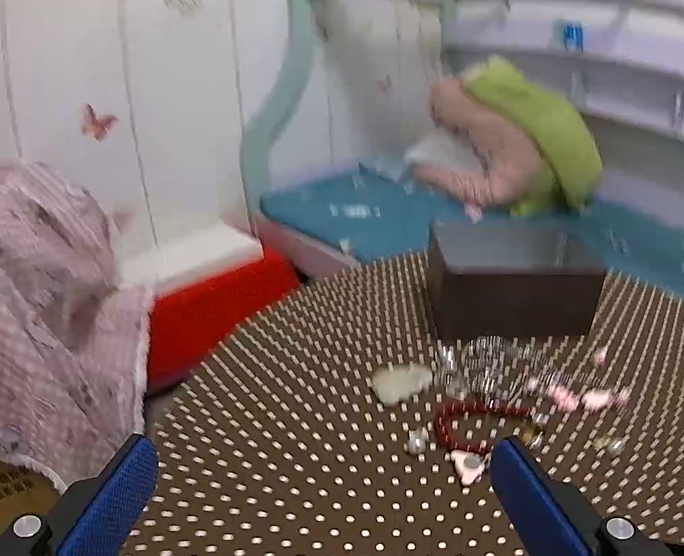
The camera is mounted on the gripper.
Range to point (155, 386) in mm?
1179
Point (315, 474) vs point (224, 74): is the first one farther from the camera?
no
Point (62, 55) is how far from the camera in mm?
948
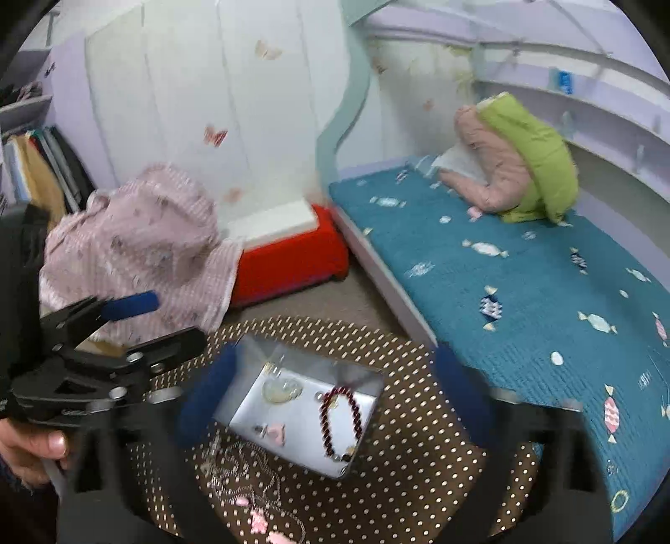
Range to point (388, 442) in mm?
199
Point (472, 420) vs point (227, 369): is the first one farther from the camera?
no
Point (225, 155) is how far from the camera in mm?
1154
